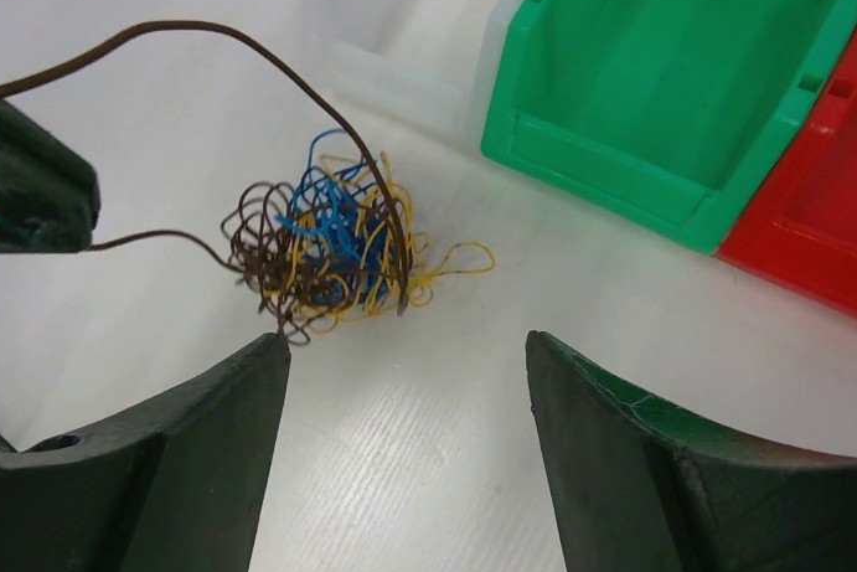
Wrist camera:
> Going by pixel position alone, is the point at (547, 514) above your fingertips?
No
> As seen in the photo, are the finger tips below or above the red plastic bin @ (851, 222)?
Below
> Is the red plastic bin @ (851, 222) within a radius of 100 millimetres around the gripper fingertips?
No
